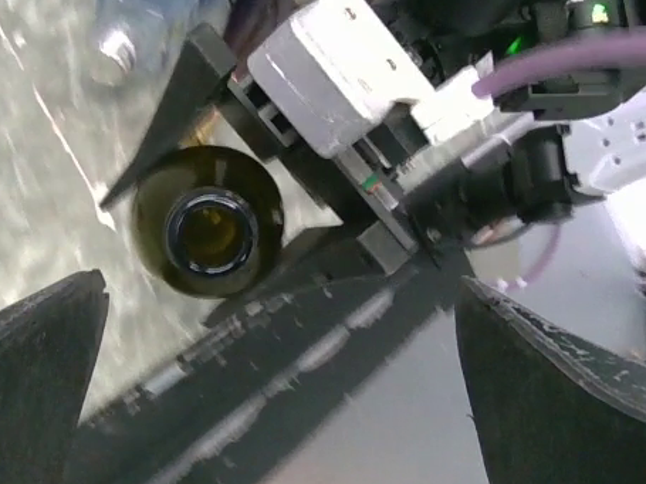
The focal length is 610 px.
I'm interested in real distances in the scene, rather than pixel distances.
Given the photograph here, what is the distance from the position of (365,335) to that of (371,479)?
0.121m

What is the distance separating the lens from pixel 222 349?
1.559ft

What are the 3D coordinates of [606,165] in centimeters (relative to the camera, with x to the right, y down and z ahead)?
(24.0, -6.5, 52.2)

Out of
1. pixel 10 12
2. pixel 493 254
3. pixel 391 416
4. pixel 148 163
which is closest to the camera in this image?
pixel 148 163

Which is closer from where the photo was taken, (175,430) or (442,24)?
(442,24)

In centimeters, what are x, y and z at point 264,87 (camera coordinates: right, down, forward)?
(-1.8, -4.8, 19.0)

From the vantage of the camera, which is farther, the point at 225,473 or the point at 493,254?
the point at 493,254

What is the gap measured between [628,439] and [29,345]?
95mm

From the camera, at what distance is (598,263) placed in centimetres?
80.9

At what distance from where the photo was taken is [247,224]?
0.881ft

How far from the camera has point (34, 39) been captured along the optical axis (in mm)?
434

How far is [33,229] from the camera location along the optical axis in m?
0.411

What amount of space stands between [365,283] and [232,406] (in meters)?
0.172

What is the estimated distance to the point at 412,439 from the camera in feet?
1.869

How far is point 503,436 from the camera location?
115 millimetres

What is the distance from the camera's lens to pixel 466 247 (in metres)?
0.660

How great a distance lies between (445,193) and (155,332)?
346 mm

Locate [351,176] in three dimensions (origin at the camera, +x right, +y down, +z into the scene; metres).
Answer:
(0.011, -0.026, 0.241)

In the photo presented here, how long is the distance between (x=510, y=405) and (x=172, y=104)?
0.195 m

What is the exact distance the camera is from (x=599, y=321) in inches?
30.92

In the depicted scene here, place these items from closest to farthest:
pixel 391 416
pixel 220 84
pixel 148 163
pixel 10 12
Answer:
1. pixel 220 84
2. pixel 148 163
3. pixel 10 12
4. pixel 391 416

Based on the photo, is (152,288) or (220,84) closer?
(220,84)

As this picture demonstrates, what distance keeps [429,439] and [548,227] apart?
12.68 inches
